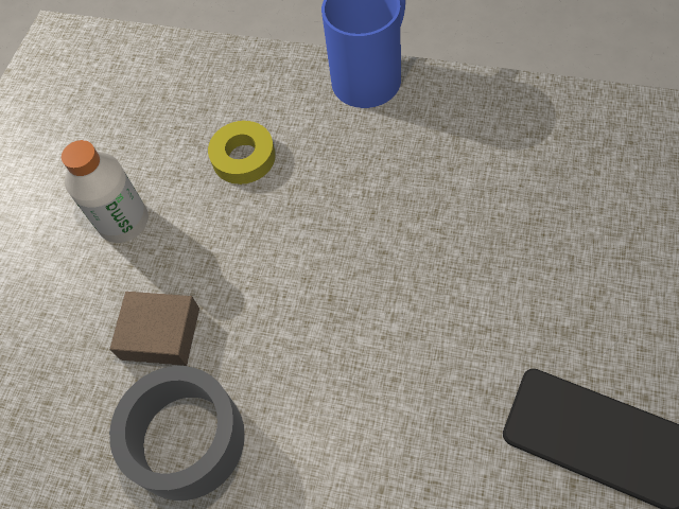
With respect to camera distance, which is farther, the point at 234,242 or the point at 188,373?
the point at 234,242

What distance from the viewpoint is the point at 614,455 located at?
586 millimetres

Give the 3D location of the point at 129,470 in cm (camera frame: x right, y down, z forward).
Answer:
(-16.6, 17.1, 57.3)

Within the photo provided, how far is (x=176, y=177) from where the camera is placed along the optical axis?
762 millimetres

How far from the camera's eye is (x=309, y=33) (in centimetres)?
178.5

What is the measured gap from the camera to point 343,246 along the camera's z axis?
707mm

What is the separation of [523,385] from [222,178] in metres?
0.36

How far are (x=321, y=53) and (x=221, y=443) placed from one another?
46.1 centimetres

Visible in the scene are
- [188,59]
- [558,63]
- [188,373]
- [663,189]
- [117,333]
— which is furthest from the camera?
[558,63]

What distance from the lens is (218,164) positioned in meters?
0.74

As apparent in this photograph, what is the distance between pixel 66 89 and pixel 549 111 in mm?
541

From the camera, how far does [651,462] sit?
22.88 inches

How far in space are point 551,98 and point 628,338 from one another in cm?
27.6

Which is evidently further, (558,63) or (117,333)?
(558,63)

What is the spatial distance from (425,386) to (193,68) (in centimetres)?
45.5

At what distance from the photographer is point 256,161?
2.428ft

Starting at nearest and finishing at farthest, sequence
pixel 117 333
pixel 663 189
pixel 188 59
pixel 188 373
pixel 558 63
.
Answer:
pixel 188 373
pixel 117 333
pixel 663 189
pixel 188 59
pixel 558 63

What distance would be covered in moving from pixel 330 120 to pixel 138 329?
0.989ft

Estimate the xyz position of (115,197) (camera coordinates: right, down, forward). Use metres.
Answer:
(-0.208, -0.053, 0.672)

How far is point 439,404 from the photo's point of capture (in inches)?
24.64

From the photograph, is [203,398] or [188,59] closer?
[203,398]

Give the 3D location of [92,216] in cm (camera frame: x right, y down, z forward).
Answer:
(-23.4, -3.6, 68.8)

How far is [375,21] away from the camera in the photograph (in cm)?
77.1
